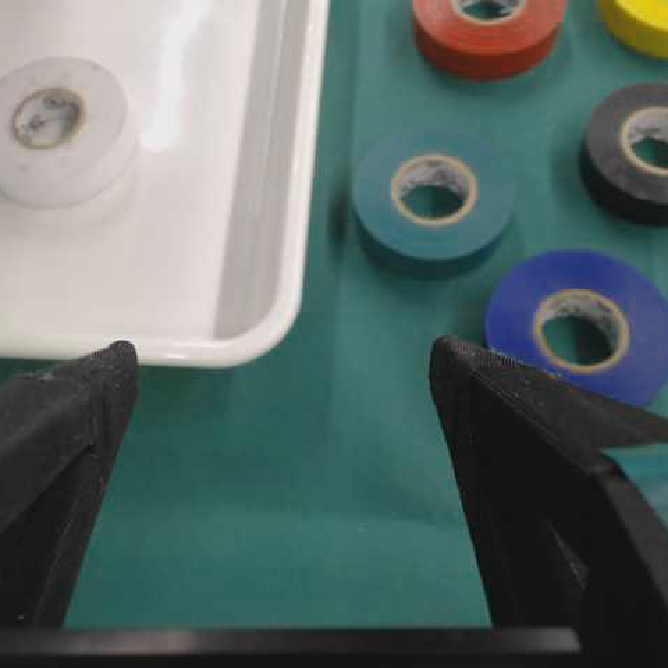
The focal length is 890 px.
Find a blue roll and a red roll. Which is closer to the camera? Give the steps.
Blue roll: at (562, 284), depth ≈ 36.0 cm
Red roll: at (469, 48), depth ≈ 41.8 cm
Comparison: 36.0 < 41.8
Closer to the camera: blue roll
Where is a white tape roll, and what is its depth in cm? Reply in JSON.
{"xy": [52, 132], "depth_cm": 42.1}
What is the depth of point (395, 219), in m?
0.386
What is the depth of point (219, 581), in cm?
33.9
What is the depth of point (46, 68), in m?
0.429
